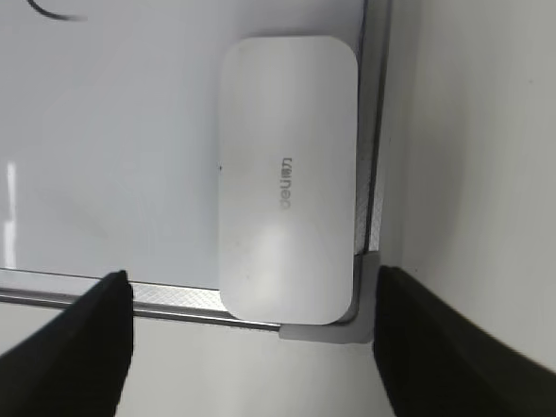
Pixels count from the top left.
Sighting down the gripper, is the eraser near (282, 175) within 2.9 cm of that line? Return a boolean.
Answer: True
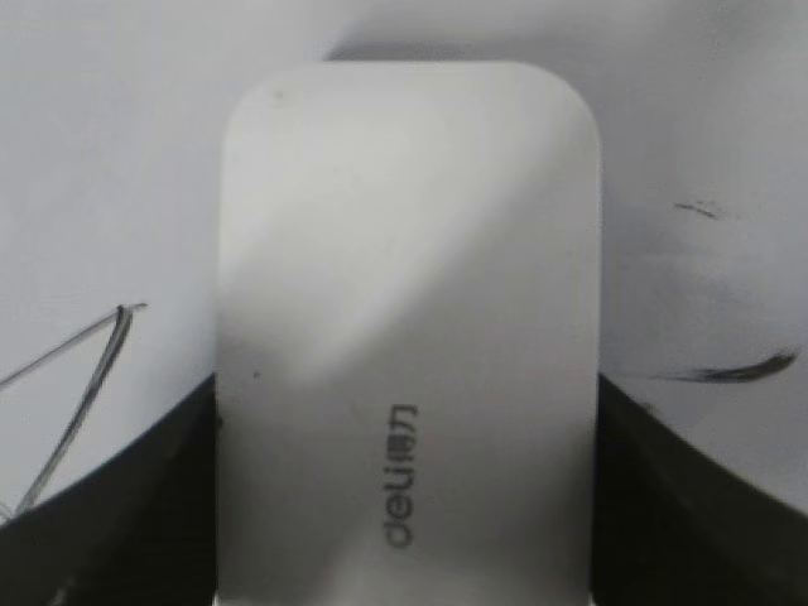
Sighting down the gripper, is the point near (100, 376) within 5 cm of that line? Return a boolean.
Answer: False
